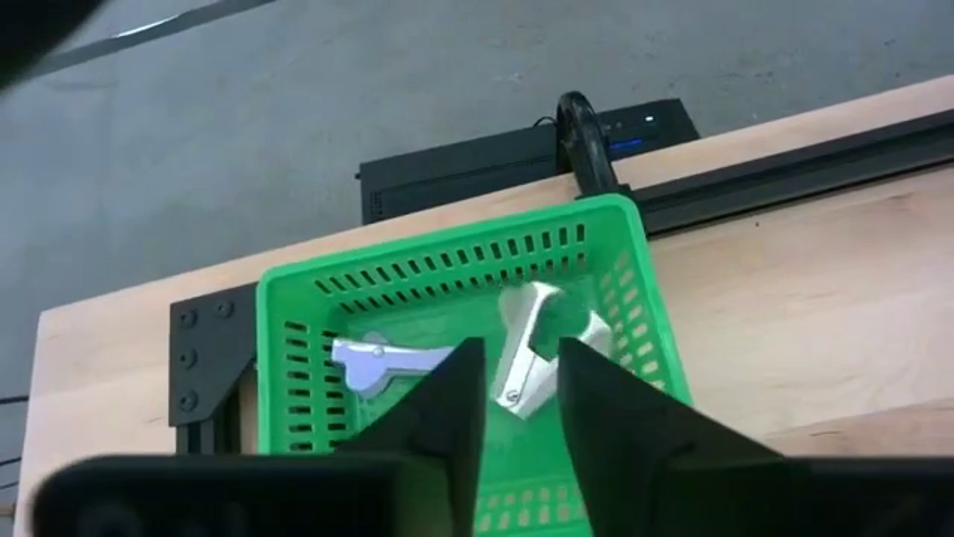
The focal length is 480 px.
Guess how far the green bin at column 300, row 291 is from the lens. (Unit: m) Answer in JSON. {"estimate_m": 0.203}
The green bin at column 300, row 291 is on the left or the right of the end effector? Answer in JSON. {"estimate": "left"}
